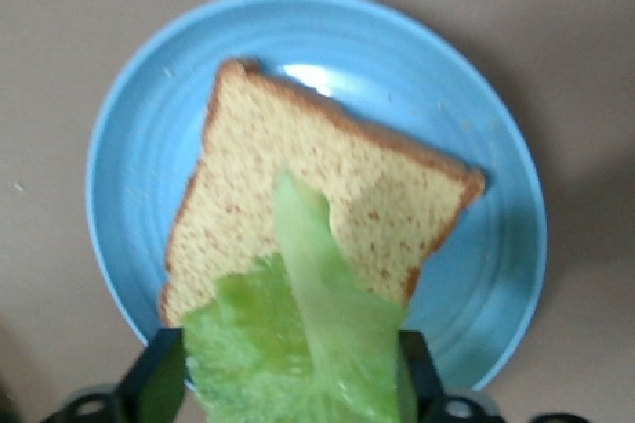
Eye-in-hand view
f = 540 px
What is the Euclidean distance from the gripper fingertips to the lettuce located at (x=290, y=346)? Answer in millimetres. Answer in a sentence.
The separation between the fingertips and the lettuce located at (x=290, y=346) measures 4 mm.
